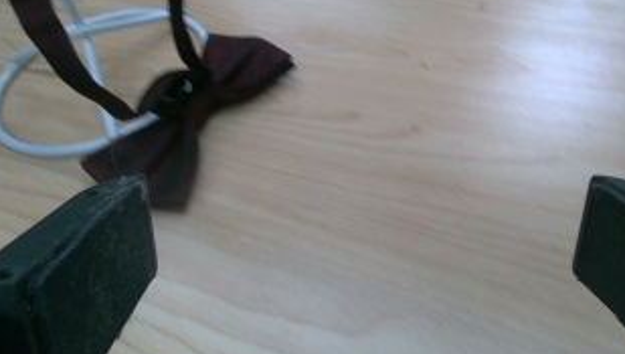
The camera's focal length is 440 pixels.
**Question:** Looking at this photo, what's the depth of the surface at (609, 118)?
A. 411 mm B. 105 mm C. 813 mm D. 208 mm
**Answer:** D

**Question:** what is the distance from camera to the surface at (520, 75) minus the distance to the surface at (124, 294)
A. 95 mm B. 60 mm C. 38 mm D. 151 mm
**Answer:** D

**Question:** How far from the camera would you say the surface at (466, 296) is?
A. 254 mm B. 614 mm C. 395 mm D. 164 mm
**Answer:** D

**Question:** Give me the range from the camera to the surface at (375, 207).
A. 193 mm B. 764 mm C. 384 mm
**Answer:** A

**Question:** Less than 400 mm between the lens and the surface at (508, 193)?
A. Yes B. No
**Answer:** A

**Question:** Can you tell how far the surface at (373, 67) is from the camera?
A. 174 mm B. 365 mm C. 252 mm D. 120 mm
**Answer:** C

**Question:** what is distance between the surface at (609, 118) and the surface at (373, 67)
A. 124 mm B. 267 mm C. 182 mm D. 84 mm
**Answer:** A

